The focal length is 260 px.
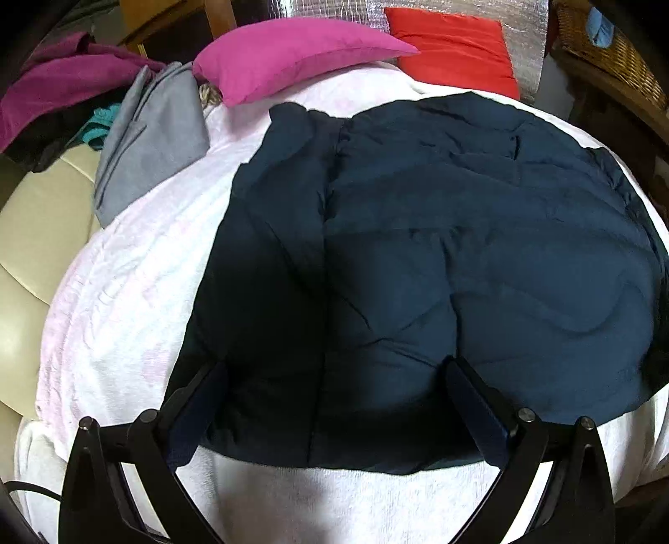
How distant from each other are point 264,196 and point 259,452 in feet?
0.469

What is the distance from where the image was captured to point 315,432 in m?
0.097

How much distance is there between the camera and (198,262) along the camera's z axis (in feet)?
0.691

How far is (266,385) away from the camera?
107 millimetres

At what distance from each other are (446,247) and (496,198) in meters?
0.058

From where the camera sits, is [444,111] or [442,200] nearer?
[442,200]

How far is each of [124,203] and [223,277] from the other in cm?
39.0

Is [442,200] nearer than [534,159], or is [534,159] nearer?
[442,200]

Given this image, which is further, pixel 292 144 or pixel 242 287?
pixel 292 144

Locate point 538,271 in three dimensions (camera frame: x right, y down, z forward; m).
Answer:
(0.119, -0.009, 0.114)

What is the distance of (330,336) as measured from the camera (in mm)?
113

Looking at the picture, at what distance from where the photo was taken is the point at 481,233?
126mm

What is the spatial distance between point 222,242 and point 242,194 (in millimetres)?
43

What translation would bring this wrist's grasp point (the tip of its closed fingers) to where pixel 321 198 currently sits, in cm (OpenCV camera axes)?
(-0.7, -8.6, 1.1)

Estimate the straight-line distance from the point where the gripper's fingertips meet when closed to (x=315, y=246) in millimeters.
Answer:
56

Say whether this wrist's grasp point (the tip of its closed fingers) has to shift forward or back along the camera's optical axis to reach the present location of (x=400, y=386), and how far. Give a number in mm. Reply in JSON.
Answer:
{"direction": "back", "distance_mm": 27}

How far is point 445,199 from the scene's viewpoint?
13.3cm

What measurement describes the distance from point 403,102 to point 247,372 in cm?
26.3

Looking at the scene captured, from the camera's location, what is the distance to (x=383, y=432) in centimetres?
9.7

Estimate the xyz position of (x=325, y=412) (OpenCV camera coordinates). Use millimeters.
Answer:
(-4, 54, 101)

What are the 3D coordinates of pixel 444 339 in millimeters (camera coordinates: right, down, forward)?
(51, 24, 109)

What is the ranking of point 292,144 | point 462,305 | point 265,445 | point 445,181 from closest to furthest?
point 265,445
point 462,305
point 445,181
point 292,144

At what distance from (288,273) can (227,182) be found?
21.1 cm

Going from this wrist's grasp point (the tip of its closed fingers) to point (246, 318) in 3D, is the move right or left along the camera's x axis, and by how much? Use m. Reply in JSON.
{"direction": "left", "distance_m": 0.042}

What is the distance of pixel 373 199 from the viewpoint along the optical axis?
13.8 cm

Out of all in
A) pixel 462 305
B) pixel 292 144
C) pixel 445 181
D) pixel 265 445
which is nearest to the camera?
pixel 265 445

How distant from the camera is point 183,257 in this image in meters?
0.218
